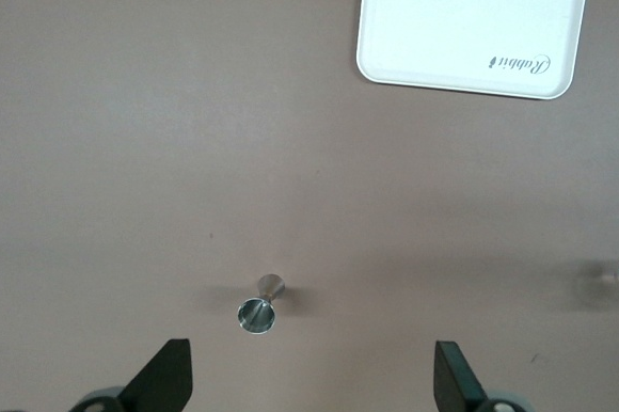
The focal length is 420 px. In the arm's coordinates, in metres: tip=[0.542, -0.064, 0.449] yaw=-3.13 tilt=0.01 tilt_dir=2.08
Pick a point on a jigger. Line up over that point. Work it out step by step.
Jigger: pixel (259, 306)
Where the gripper would land: (330, 220)
Gap right in the picture ≈ -0.090 m
Gap up in the picture ≈ -0.097 m
Picture right, in the arm's axes = (cos(yaw), sin(yaw)) = (cos(-3.13), sin(-3.13)) = (-1.000, -0.012)
Picture up, in the arm's axes = (-sin(yaw), cos(yaw)) = (0.012, -1.000)
Move = gap right · picture right + gap up · picture up = -0.090 · (-1.000, -0.012) + (-0.097) · (0.012, -1.000) = (0.089, 0.098) m
Target = tip + move = (0.542, -0.064) + (0.089, 0.098) = (0.631, 0.034) m
Distance to move = √(0.089² + 0.098²) = 0.132 m
Lined up before the move (within 0.02 m)? 0.132 ≥ 0.02, so no
